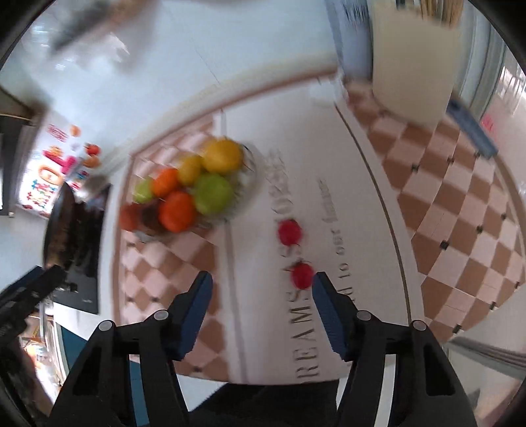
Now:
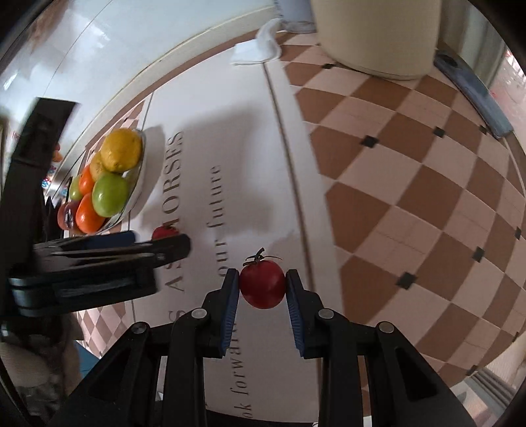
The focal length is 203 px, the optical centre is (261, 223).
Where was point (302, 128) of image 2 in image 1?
[376, 159]
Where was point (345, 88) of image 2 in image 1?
[396, 132]
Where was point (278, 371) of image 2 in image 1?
[382, 319]
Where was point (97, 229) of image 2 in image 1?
[187, 227]
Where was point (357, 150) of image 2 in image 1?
[409, 173]
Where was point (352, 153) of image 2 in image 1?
[407, 175]
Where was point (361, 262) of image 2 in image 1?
[421, 236]
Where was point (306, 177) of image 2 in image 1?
[384, 189]
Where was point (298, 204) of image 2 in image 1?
[383, 204]
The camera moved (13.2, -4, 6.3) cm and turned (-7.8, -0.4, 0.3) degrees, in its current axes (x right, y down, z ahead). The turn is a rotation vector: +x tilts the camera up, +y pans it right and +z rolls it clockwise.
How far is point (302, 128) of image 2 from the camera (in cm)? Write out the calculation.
Match in image 1: (376, 159)
Lens distortion: too large to triangulate
Estimated depth ≈ 17.3 cm
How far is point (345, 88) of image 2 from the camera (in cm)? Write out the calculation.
Match in image 1: (396, 132)
Lens distortion: too large to triangulate
Estimated depth ≈ 16.4 cm
